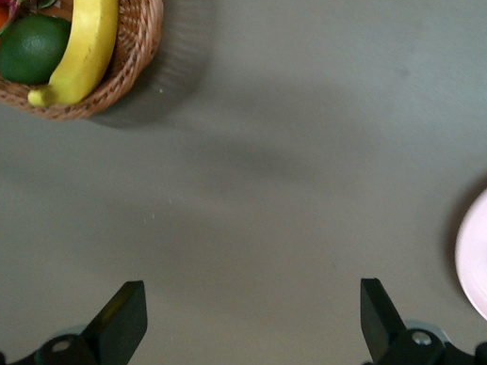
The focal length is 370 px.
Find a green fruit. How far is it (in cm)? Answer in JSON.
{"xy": [33, 43], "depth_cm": 36.6}
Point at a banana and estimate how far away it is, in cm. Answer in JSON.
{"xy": [79, 72], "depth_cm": 36.6}
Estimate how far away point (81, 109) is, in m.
0.38
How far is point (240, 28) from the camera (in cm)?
39.7
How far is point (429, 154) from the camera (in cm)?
38.2
